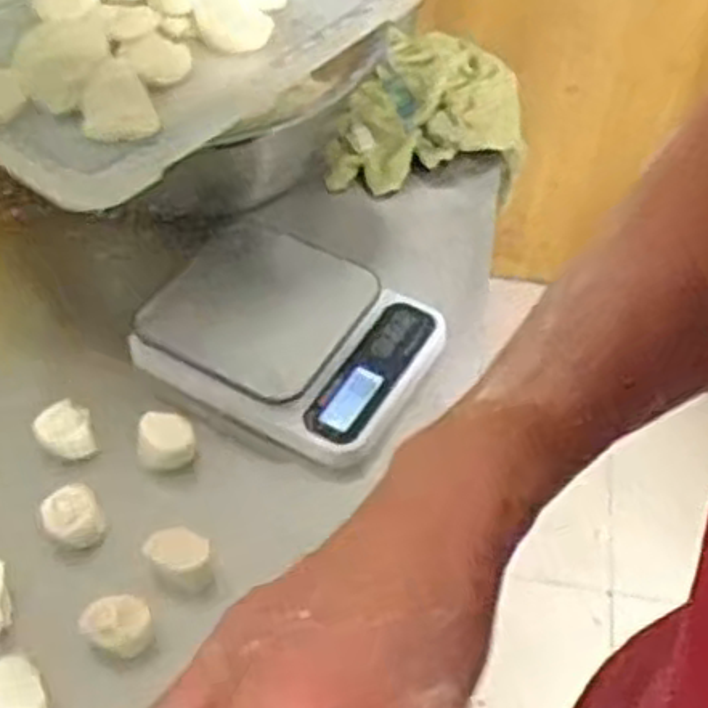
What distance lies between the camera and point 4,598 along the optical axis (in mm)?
613

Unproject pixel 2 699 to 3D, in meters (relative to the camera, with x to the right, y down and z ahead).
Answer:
(-0.193, 0.189, 0.581)

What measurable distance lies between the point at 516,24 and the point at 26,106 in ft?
2.979

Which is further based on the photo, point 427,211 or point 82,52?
point 427,211

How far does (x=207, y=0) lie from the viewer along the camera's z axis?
29.69 inches

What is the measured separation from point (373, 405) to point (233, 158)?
7.98 inches

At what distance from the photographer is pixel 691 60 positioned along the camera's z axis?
57.68 inches

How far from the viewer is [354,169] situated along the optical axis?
0.856 metres

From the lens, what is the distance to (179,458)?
691mm

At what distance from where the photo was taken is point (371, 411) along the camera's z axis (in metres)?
0.701

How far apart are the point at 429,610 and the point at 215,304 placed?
1.457ft

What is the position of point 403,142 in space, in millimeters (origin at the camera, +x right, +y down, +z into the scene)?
(42, -179, 861)

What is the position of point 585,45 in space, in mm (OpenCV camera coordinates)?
(325, -433, 1427)

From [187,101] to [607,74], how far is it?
0.920 metres

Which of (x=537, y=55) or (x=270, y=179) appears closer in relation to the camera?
(x=270, y=179)

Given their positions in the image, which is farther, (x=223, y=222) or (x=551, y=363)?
(x=223, y=222)

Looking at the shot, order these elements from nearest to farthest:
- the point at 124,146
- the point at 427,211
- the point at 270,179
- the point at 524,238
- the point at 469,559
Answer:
1. the point at 469,559
2. the point at 124,146
3. the point at 270,179
4. the point at 427,211
5. the point at 524,238

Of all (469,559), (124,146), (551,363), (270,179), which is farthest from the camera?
(270,179)

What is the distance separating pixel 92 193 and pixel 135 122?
0.194ft

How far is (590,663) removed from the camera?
4.699 feet

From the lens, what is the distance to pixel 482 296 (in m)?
0.821

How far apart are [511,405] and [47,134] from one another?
44.8 centimetres

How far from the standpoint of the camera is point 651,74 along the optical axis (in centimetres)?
148.8
